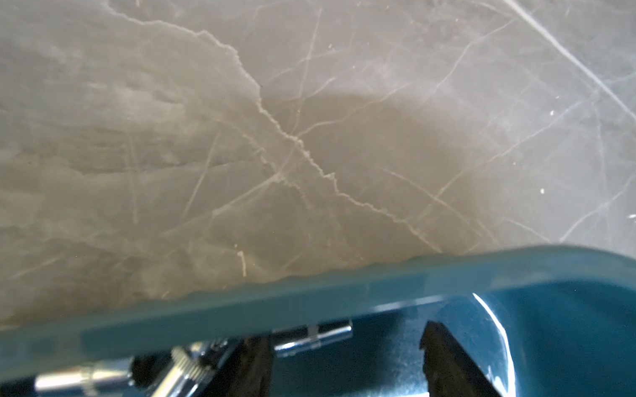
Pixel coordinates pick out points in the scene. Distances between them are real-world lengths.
Question: What distance separates pixel <487, 110> from pixel <273, 140>?
Answer: 9.2 cm

Question: What distance separates pixel <40, 188> from pixel <632, 233>?
Answer: 24.1 cm

Question: What distance separates pixel <64, 163> from pixel <379, 59>?
Answer: 12.3 cm

